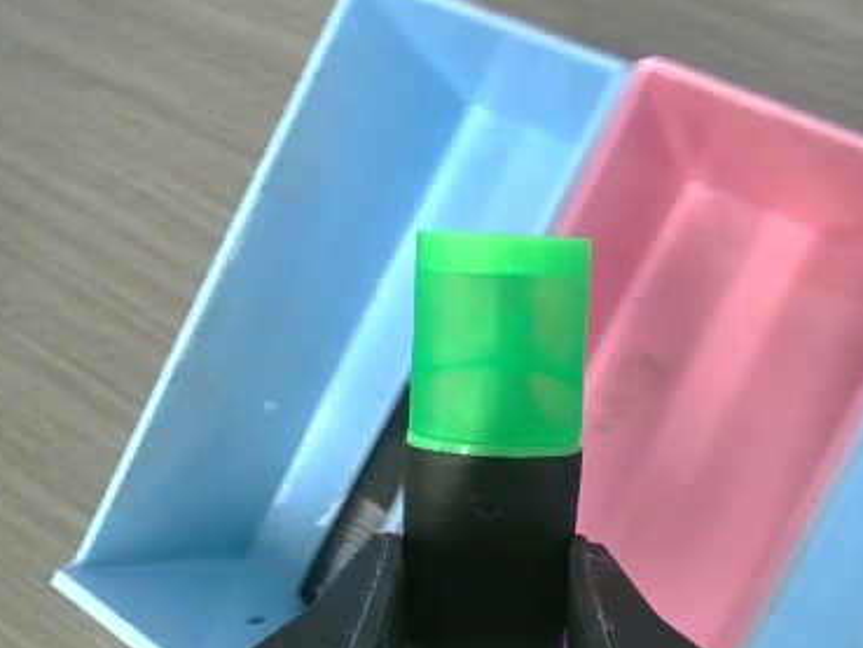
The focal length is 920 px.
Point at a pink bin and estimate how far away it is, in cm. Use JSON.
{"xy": [742, 331], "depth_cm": 24.9}
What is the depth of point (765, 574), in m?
0.184
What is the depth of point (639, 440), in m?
0.256
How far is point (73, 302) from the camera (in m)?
0.318
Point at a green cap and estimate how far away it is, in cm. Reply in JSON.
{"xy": [501, 342], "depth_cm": 12.8}
